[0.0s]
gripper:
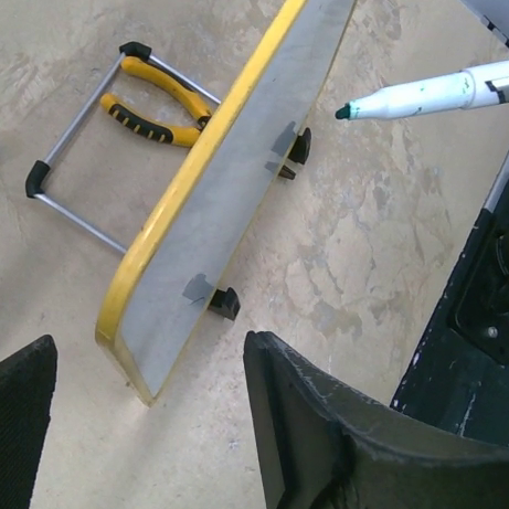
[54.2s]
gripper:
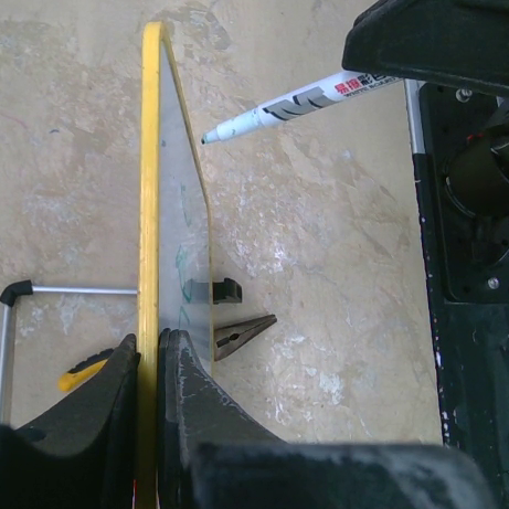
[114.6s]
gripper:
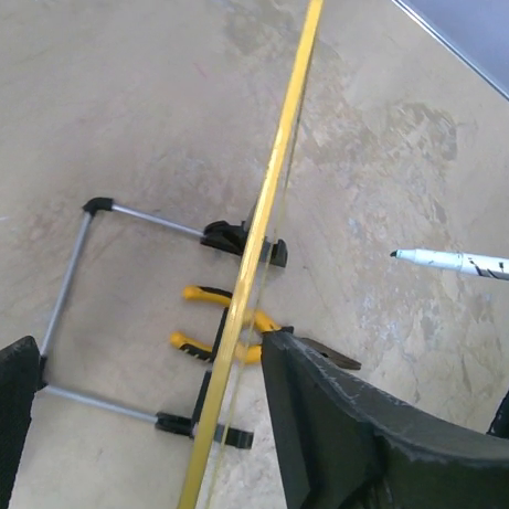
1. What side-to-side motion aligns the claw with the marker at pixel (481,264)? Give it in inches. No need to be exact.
I'd say 6 in right.
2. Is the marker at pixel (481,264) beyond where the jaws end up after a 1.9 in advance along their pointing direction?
yes
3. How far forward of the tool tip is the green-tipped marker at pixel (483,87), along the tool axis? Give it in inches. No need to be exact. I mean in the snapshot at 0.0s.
About 1 in along the axis.
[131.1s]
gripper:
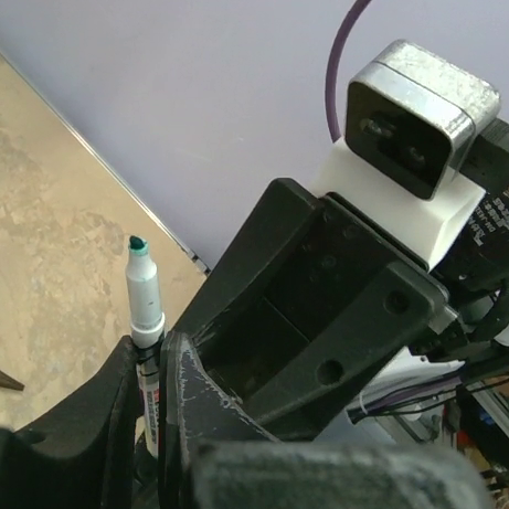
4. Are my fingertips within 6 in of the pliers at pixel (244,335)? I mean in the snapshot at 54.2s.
no
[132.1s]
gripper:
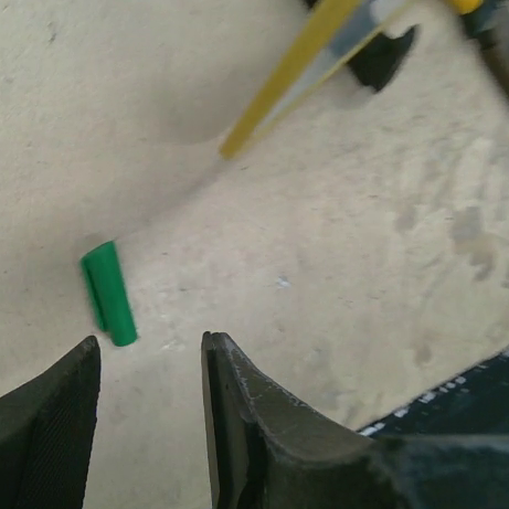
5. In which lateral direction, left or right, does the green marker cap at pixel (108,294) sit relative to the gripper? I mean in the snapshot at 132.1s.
Going by the photo, left.
